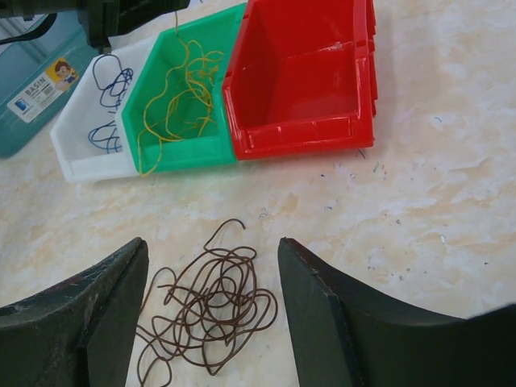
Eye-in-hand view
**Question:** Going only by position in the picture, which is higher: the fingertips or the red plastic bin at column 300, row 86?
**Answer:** the red plastic bin at column 300, row 86

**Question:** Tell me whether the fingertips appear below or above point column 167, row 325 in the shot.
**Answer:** above

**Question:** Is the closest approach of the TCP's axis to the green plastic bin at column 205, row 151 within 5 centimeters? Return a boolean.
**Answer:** false

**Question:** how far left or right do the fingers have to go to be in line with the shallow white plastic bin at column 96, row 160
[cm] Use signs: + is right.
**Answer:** -14.6

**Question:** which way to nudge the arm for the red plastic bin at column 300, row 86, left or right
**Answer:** right

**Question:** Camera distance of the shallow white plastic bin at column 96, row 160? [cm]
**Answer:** 41.3

